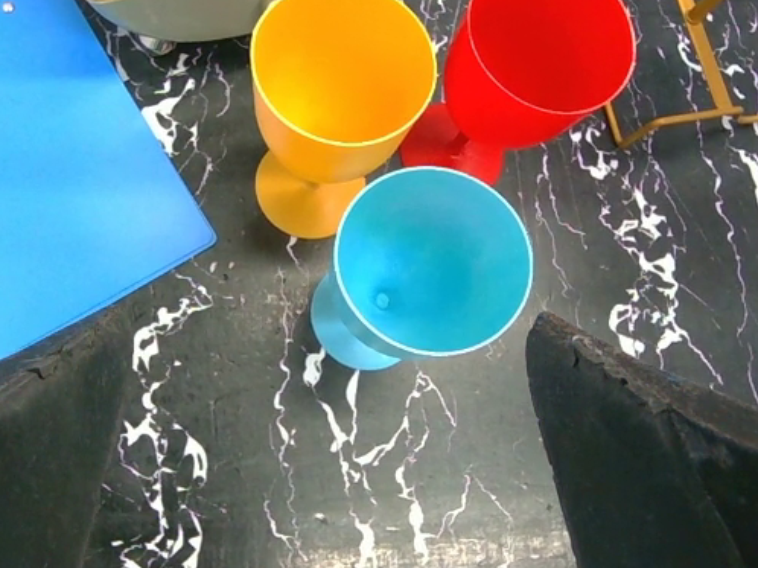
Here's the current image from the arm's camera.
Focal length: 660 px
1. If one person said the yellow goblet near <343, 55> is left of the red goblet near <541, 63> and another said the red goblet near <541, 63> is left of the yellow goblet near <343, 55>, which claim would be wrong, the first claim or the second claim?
The second claim.
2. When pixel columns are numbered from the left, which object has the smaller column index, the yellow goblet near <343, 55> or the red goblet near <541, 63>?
The yellow goblet.
